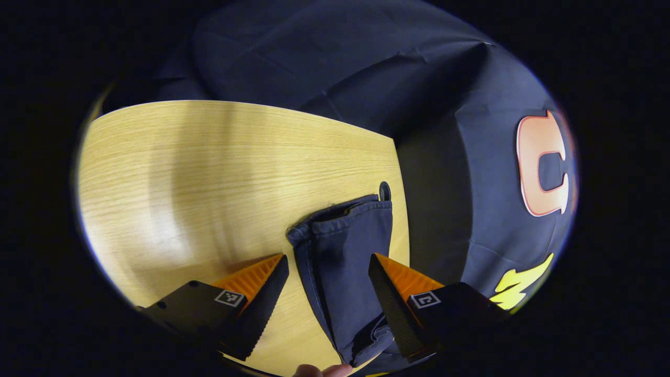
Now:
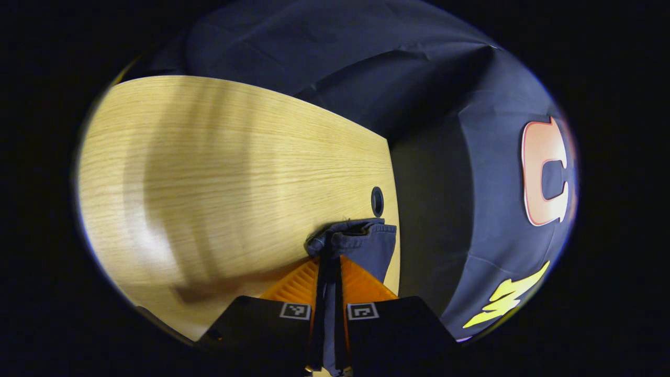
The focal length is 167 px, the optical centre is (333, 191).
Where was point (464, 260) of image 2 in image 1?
[467, 248]
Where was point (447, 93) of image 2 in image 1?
[445, 94]
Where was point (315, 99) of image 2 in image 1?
[326, 104]
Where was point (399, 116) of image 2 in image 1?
[403, 117]
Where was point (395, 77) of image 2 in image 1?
[398, 81]
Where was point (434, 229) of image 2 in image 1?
[438, 219]
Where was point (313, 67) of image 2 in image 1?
[322, 76]
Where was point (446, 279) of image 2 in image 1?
[451, 266]
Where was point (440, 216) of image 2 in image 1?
[443, 207]
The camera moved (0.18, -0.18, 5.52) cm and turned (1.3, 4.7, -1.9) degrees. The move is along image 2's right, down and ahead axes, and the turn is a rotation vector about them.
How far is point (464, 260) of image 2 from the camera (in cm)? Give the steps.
In image 1: (467, 248)
Lens distortion: too large to triangulate
Estimated depth ≈ 27.3 cm
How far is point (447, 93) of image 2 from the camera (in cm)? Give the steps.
In image 1: (445, 94)
Lens distortion: too large to triangulate
Estimated depth ≈ 26.1 cm
